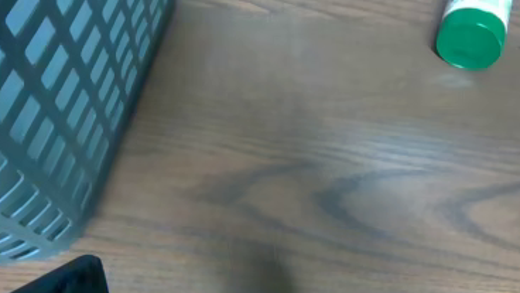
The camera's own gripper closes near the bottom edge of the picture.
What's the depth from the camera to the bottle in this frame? That's 17.7 in.
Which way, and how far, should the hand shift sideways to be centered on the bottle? That's 6.0 in right.
